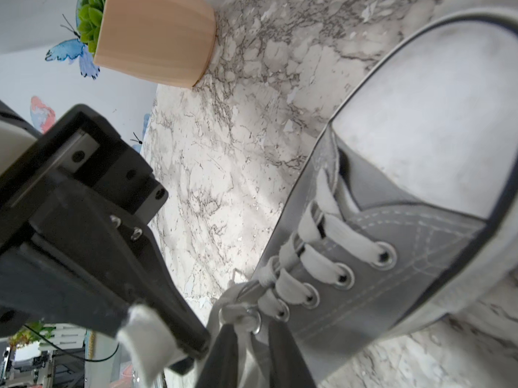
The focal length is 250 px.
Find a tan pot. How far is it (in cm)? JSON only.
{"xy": [157, 28], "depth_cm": 27.6}
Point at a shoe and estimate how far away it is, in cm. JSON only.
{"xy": [435, 182], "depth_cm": 7.6}
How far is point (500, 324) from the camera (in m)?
0.091
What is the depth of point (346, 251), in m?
0.093
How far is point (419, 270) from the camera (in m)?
0.082
